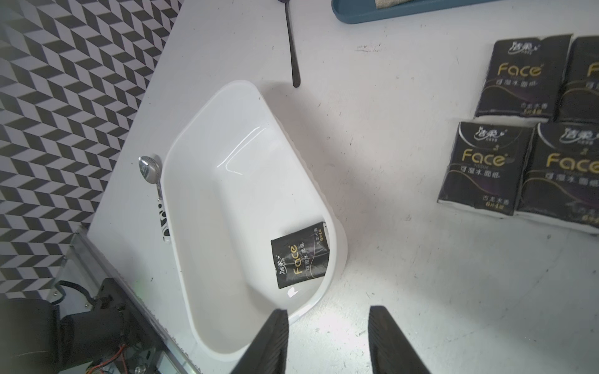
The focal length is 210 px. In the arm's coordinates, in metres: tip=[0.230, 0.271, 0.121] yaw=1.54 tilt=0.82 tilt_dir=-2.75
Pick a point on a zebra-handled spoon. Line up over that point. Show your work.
Zebra-handled spoon: at (150, 170)
Where the gripper would land: (361, 285)
Gap right in the picture ≈ -0.350 m
Gap up in the picture ≈ 0.154 m
Picture right, in the arm's axes = (cos(yaw), sin(yaw)) = (cos(1.54), sin(1.54)) = (0.031, 1.000)
Picture up, in the arm's axes = (-sin(yaw), cos(yaw)) = (-1.000, 0.031)
Move = gap right × picture right + gap up × picture up = -0.350 × (0.031, 1.000) + 0.154 × (-1.000, 0.031) = (-0.165, -0.345) m
New position = tip + move = (0.230, 0.271) + (-0.165, -0.345) = (0.065, -0.074) m
Length of the move = √((-0.165)² + (-0.345)²) = 0.382 m
Lined up before moving (within 0.02 m)? 0.382 ≥ 0.02, so no
